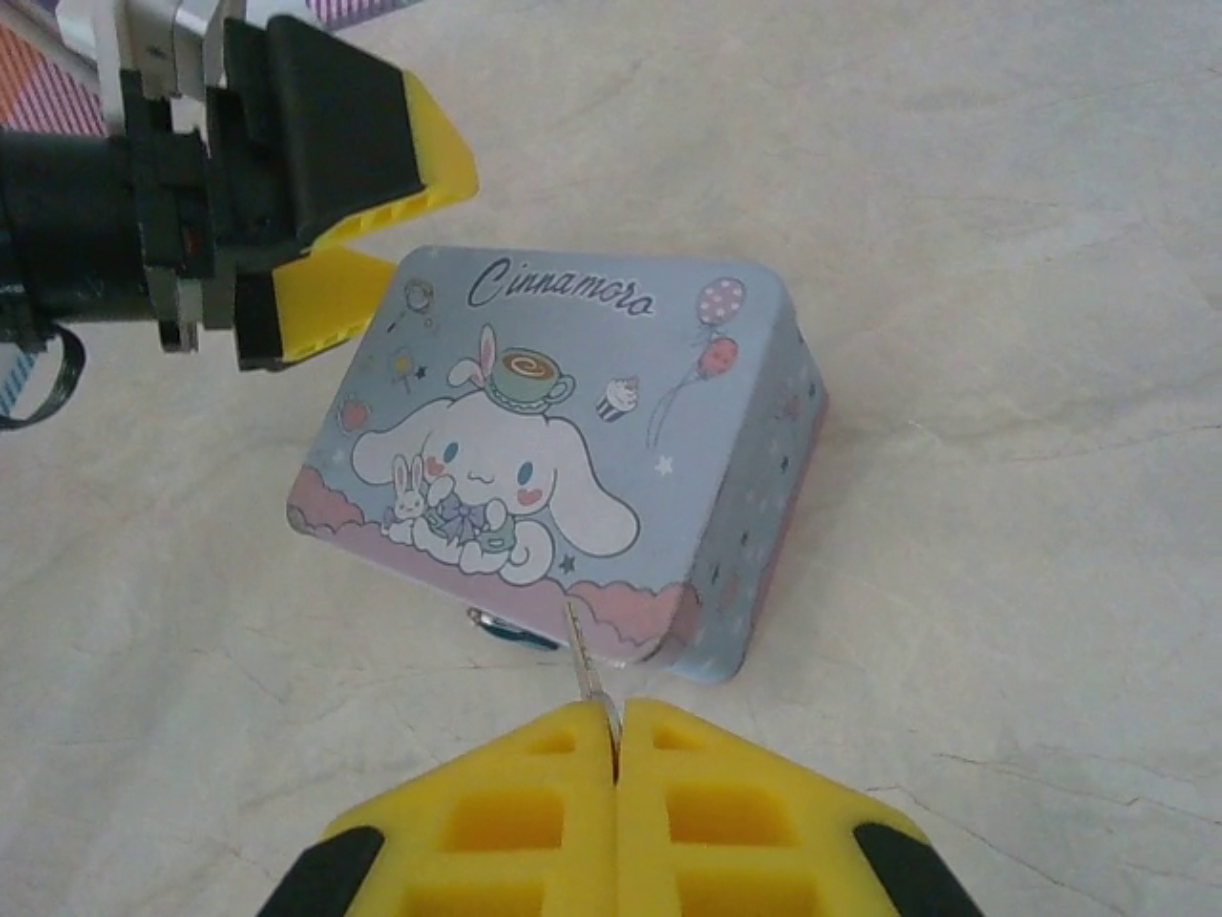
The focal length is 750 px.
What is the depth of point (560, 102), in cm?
43.0
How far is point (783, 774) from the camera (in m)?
0.072
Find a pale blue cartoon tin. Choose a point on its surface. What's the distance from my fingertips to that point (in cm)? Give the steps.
Where the fingertips would meet: pixel (614, 744), depth ≈ 9.3 cm
Pale blue cartoon tin: pixel (558, 428), depth ≈ 24.2 cm
Forward = object depth − fingertip depth = 24.2 − 9.3 = 14.9 cm
Right of the fingertips ≈ -1.6 cm
Down from the fingertips ≈ -4.5 cm
Total distance = √(forward² + right² + down²) = √(14.9² + (-1.6)² + (-4.5)²) = 15.6 cm
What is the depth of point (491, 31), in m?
0.491
